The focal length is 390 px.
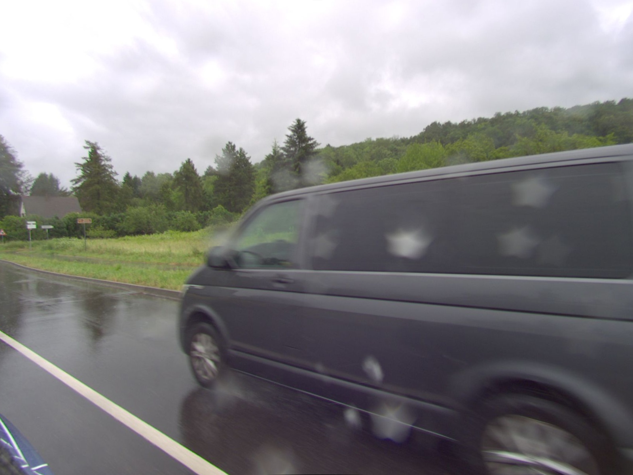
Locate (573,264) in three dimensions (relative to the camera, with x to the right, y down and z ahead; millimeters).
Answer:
(1165, 120, 1778)

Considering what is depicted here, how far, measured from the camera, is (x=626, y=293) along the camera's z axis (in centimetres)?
172

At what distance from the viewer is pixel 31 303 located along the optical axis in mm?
8933

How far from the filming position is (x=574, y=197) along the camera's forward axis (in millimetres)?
43677

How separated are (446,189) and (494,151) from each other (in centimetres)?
803

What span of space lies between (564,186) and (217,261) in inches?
1696

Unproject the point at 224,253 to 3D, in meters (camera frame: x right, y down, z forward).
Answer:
(-4.40, 0.73, 19.03)

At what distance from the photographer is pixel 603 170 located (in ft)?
145

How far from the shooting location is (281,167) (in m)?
62.6

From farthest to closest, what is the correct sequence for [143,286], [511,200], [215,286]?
[511,200] → [143,286] → [215,286]

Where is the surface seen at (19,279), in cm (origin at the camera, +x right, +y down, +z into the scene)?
(-1096, 151, 1467)

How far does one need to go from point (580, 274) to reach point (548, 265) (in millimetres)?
155

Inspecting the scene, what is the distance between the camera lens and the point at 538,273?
195 centimetres

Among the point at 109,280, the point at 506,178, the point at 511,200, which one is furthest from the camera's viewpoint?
the point at 506,178

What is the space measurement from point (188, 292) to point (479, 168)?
48.8 metres

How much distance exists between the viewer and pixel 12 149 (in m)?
77.3

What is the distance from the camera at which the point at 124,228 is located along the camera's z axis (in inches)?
2643

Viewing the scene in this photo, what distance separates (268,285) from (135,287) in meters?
5.23

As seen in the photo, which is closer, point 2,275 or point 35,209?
point 2,275

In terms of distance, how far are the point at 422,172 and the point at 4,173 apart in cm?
7428

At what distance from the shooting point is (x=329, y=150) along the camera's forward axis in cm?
286

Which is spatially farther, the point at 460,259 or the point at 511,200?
the point at 511,200

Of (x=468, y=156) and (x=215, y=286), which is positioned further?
(x=468, y=156)
